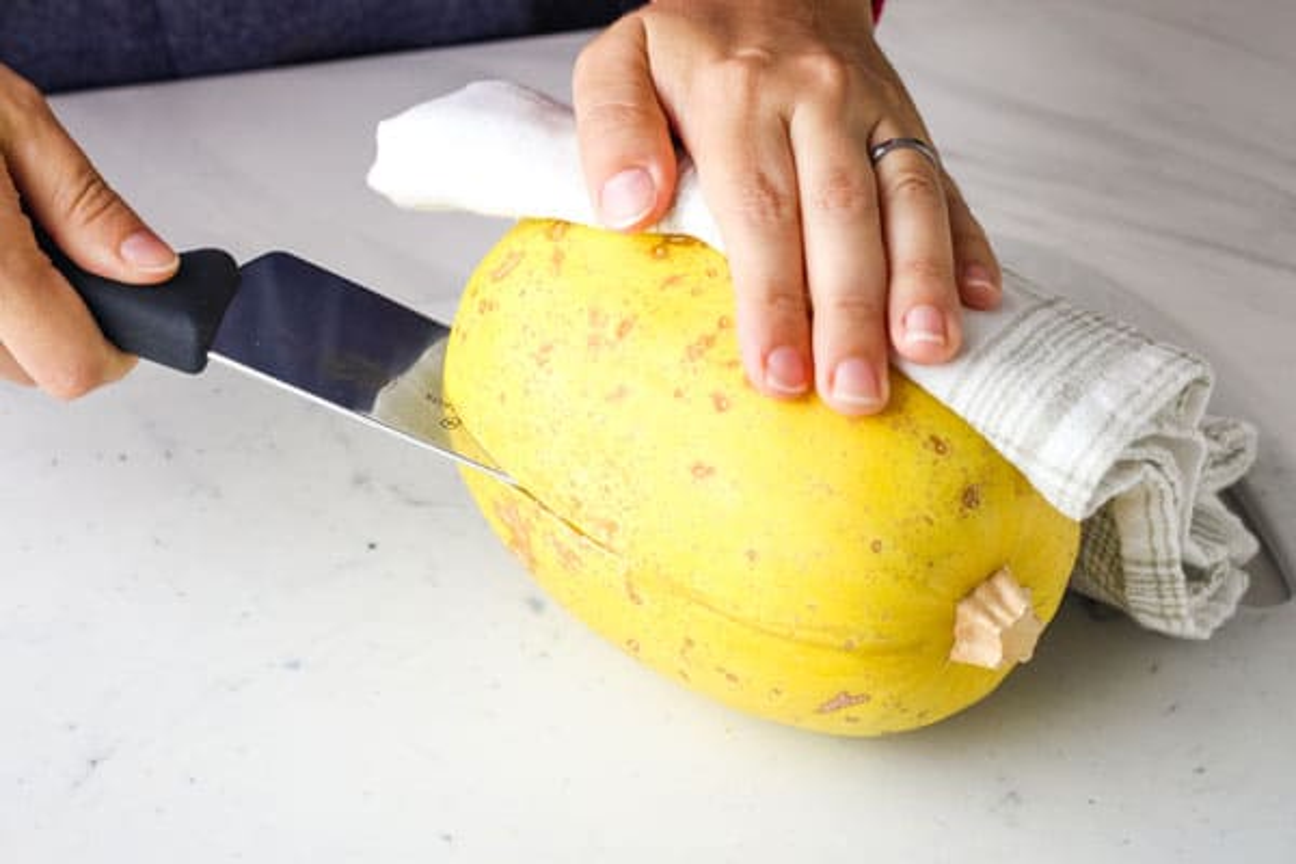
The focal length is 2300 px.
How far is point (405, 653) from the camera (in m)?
0.735
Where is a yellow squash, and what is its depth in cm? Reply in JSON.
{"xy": [739, 493], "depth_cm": 64.9}
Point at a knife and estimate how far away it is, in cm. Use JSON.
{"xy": [288, 338], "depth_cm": 73.1}
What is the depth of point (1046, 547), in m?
0.674
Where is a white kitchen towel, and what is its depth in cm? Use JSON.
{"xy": [1005, 374], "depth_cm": 65.3}
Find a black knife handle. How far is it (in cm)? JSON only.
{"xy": [158, 307], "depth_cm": 71.2}
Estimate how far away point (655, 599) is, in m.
0.670
